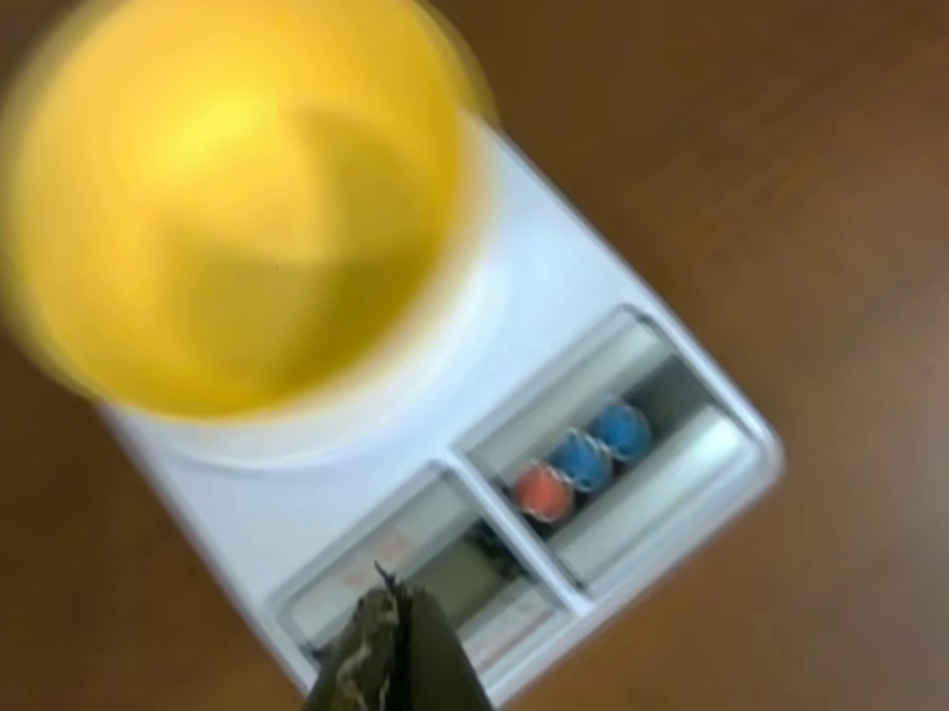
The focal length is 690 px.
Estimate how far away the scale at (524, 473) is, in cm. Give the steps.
True span ~ 15.7 cm
Edge pixels: (235, 605), (652, 293)
Span in pixels = sqrt((652 - 235)**2 + (605 - 293)**2) = 521 px
Depth = focal length * true span / span in pixels = 690 * 15.7 / 521 = 20.8 cm
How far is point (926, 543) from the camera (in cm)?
20.3
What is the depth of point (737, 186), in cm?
23.1
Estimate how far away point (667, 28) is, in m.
0.25
